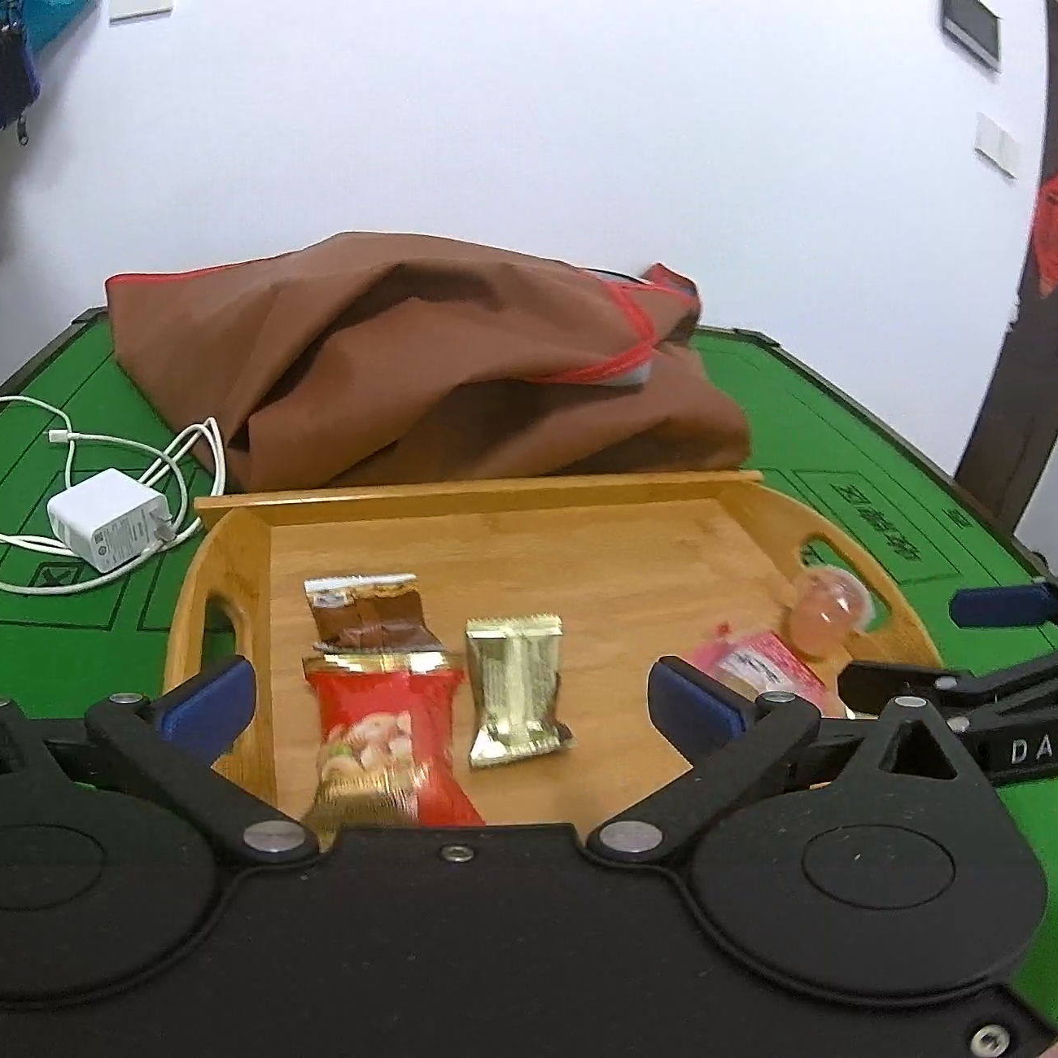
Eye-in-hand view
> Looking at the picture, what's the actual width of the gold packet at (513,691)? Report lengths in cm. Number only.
3.5
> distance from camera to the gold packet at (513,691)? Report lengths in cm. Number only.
23.9
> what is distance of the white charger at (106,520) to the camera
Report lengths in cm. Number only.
29.1
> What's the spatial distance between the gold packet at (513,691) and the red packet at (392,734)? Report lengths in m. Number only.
0.068
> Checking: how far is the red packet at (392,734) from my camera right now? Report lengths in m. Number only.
0.187
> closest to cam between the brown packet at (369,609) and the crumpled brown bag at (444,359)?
brown packet
